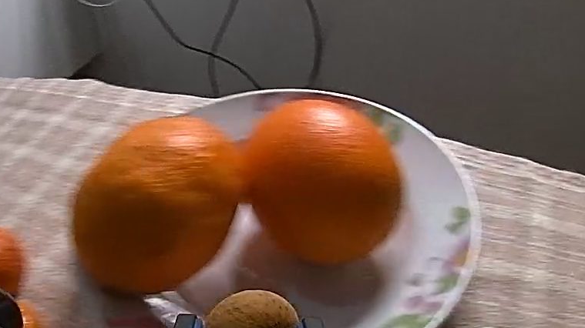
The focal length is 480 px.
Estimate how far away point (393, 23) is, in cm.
50.2
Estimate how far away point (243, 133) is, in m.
0.259
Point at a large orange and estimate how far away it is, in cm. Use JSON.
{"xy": [156, 202], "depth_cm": 15.1}
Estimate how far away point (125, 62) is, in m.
0.713
